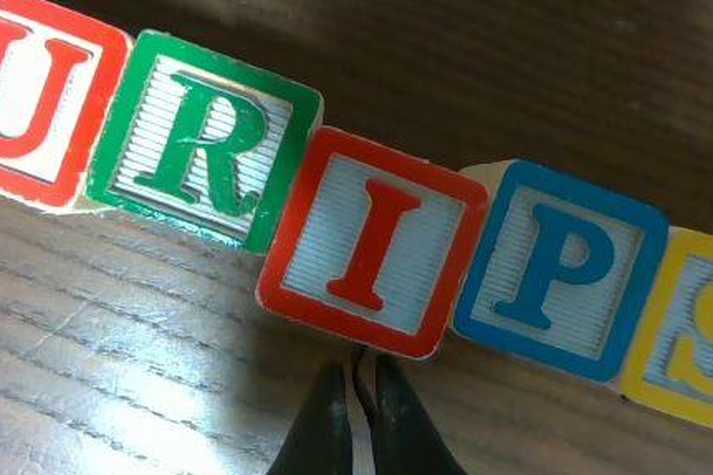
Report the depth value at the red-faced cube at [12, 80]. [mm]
80 millimeters

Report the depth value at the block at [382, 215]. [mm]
84 millimeters

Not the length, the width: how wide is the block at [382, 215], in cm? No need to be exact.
3 centimeters

